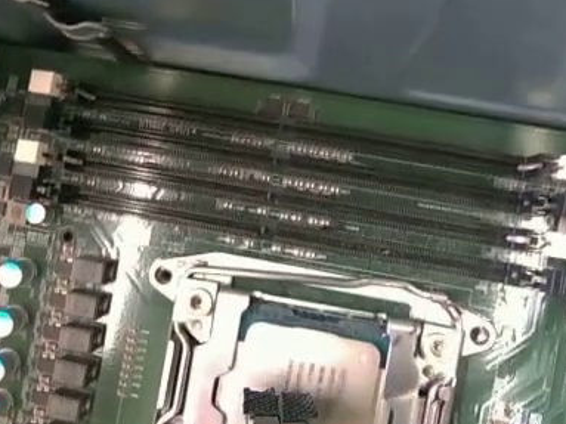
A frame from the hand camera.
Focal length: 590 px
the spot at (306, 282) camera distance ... 176 mm
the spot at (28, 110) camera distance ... 165 mm
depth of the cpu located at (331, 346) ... 170 mm
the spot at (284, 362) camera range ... 171 mm
